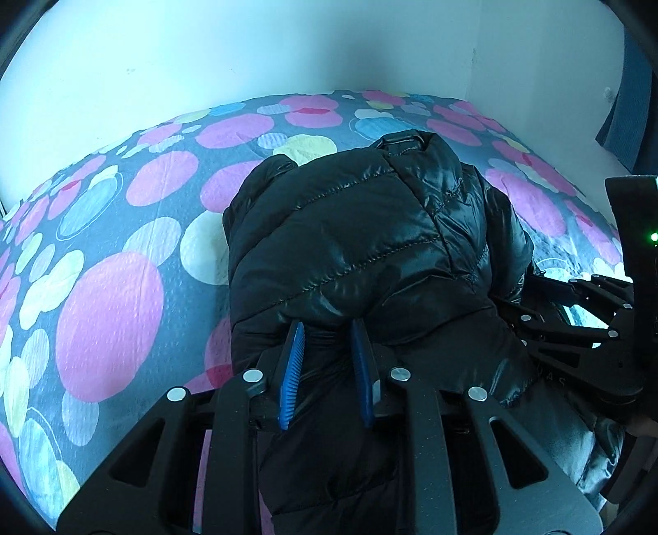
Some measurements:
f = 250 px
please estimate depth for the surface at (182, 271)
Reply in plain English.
Looking through the camera, the surface at (182, 271) is about 21.3 cm away.

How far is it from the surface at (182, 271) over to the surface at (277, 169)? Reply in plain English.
Measured point to point, the surface at (182, 271) and the surface at (277, 169) are 13.3 cm apart.

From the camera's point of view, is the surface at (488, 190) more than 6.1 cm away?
yes

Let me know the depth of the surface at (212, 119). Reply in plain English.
Relative to the camera, the surface at (212, 119) sits at a depth of 46.0 cm.

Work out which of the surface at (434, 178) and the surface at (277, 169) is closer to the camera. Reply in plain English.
Comparing the surface at (434, 178) and the surface at (277, 169), the smaller distance from the camera belongs to the surface at (434, 178).

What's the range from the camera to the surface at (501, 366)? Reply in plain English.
Looking through the camera, the surface at (501, 366) is about 8.8 cm away.

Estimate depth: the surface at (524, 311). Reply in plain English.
The range from the camera to the surface at (524, 311) is 12.4 cm.

